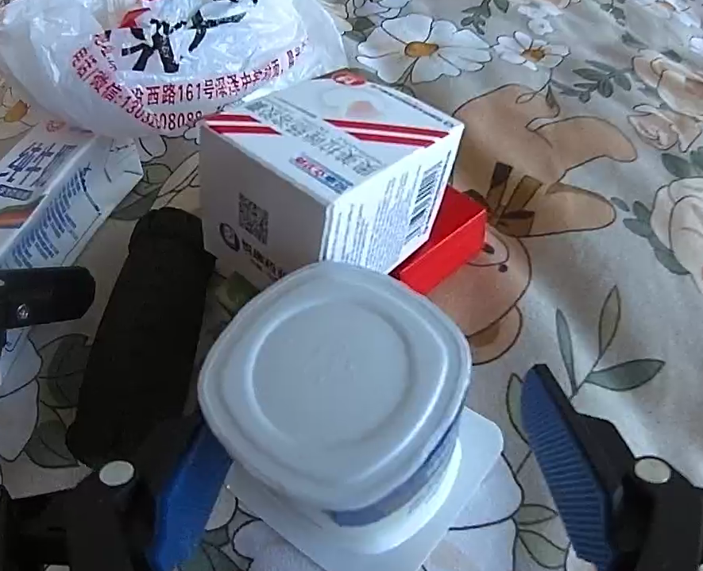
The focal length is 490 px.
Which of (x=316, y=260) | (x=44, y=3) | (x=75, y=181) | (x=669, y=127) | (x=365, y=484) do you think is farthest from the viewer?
(x=669, y=127)

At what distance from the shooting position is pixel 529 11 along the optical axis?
0.937ft

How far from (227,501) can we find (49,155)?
14.6cm

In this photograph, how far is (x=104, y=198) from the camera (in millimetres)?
188

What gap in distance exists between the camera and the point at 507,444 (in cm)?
13.2

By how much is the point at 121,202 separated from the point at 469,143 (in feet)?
0.515

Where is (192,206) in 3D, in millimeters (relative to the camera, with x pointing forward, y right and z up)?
(191, -65, 32)

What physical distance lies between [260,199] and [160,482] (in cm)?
6.2

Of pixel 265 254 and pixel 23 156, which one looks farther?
pixel 23 156

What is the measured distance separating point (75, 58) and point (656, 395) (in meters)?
0.224

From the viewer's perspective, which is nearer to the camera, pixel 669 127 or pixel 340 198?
pixel 340 198

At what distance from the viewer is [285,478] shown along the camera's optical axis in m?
0.077

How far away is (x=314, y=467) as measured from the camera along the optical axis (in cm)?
7.7

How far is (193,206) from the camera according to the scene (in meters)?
0.190

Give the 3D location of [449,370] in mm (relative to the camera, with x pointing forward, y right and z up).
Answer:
(84, 17, -15)

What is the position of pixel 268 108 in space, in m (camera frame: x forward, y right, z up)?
(0.114, -0.021, 0.043)

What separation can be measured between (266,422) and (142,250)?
0.093 m

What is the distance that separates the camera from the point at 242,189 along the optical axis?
108 millimetres

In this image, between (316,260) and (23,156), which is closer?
(316,260)

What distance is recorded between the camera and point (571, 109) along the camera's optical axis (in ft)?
0.719

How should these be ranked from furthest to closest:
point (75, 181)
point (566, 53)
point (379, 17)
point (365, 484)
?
point (379, 17)
point (566, 53)
point (75, 181)
point (365, 484)

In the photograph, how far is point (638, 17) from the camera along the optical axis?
0.292 meters

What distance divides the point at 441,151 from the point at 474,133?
10.5cm
